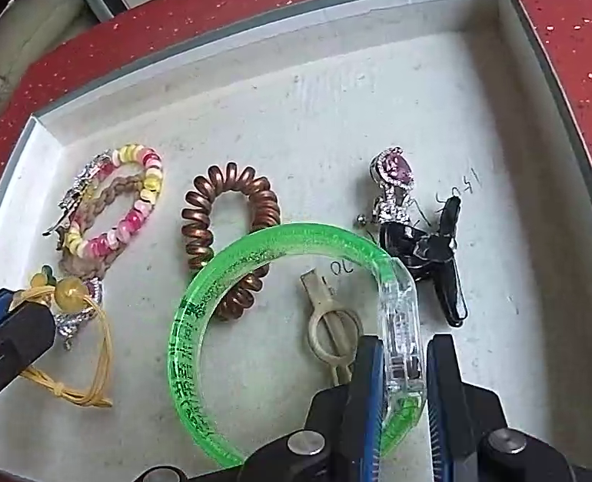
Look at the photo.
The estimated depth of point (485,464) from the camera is 0.069 m.
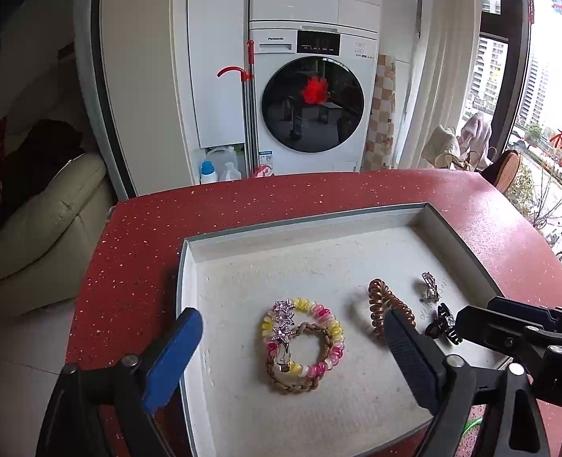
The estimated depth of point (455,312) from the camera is 0.185 m.
